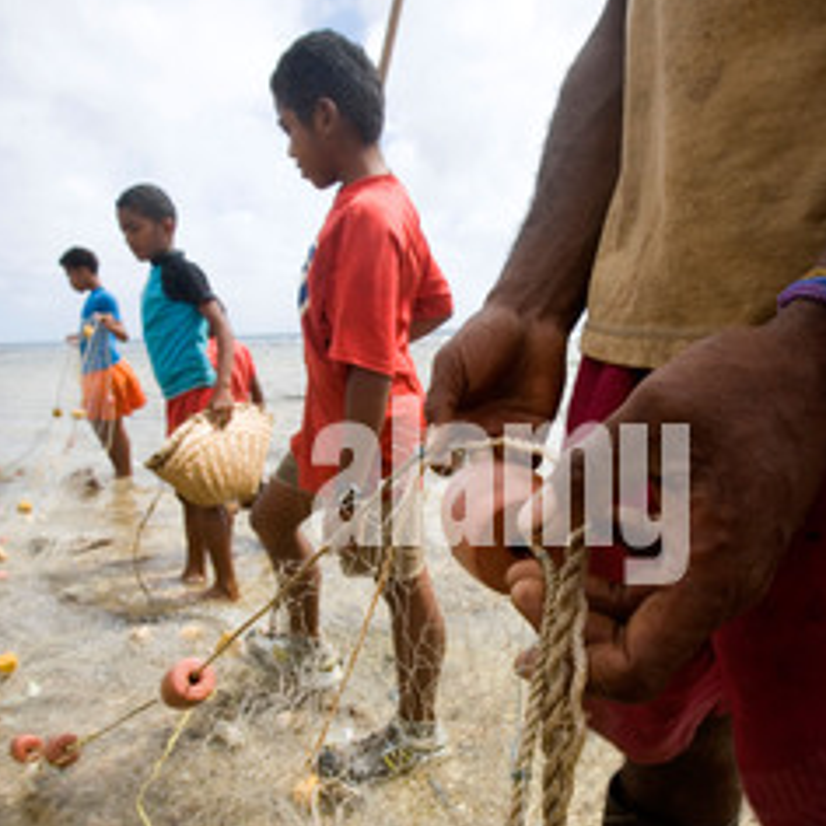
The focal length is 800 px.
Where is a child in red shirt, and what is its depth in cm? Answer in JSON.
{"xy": [358, 390], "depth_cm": 143.8}
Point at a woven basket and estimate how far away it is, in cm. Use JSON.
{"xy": [215, 456], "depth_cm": 194.5}
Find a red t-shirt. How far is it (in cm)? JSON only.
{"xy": [365, 320], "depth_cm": 141.2}
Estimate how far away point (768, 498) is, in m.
0.527
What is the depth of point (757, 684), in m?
0.674
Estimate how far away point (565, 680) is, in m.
0.573
